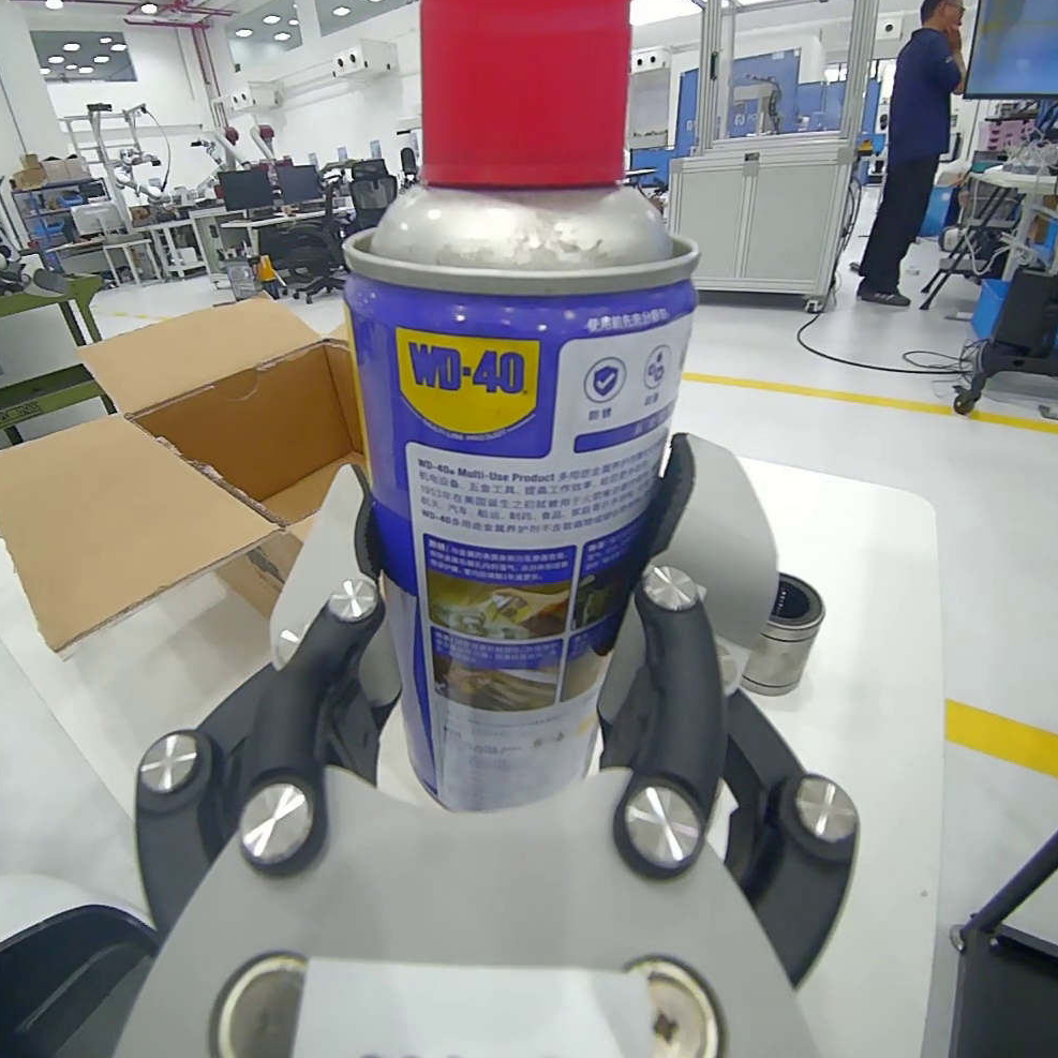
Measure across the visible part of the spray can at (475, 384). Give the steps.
Actual size ≈ 5.6 cm
Endpoints: (358, 384), (680, 384)
Apparent size = 680 − 358 = 322 px
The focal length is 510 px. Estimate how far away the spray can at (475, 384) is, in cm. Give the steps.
Distance from the camera = focal length × actual size / apparent size = 510 × 5.6 / 322 = 8.9 cm
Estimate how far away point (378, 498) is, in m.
0.104
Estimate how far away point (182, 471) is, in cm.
36.9
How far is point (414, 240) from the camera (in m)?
0.077
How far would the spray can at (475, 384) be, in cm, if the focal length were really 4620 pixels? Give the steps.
Distance from the camera = focal length × actual size / apparent size = 4620 × 5.6 / 322 = 80.3 cm
